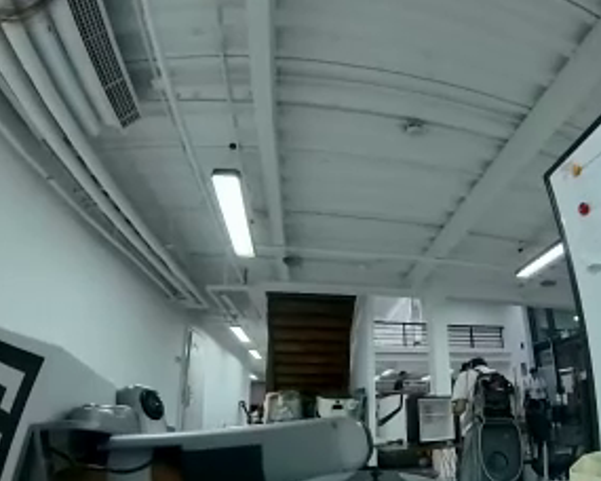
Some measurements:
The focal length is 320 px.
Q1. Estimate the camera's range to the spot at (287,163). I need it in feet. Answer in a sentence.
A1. I'd say 8.2 ft.

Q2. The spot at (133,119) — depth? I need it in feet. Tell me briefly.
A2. Somewhere near 6.1 ft.

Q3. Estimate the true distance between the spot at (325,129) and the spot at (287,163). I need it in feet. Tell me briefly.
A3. 1.4 ft or so.

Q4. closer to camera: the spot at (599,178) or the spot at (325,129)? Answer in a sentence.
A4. Pretty sure it's the spot at (599,178).

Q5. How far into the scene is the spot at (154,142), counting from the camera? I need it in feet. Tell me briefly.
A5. Approximately 7.6 ft.

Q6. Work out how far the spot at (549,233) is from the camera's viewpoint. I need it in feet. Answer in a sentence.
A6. Its depth is about 8.9 ft.

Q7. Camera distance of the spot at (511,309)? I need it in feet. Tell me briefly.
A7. Maybe 10.8 ft.

